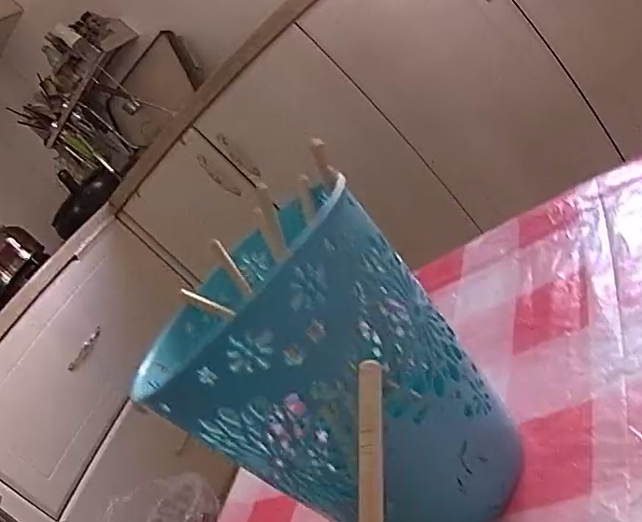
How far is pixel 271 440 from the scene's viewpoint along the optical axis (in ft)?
0.695

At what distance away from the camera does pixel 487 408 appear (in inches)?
9.87

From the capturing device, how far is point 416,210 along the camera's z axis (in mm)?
1324

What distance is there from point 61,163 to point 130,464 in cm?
130.0

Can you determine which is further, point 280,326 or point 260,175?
point 260,175

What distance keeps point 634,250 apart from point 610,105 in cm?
87.2

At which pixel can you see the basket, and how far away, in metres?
(438, 464), 0.227 metres

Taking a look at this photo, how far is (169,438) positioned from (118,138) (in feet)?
3.650

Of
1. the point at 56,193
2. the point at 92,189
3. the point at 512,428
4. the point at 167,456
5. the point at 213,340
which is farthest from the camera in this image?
the point at 56,193

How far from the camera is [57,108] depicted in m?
1.935

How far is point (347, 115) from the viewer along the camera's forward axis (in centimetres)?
124.5

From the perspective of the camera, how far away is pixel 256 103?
1.289m

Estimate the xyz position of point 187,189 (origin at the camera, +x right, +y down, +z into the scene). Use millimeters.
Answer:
(-346, -197, 1476)

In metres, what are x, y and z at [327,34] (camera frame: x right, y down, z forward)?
(0.005, -0.484, 1.151)

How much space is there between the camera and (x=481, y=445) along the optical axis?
239mm

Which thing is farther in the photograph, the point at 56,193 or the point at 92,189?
the point at 56,193

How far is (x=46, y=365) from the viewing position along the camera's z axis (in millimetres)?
1212

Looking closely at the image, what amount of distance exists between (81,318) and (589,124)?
4.038 ft
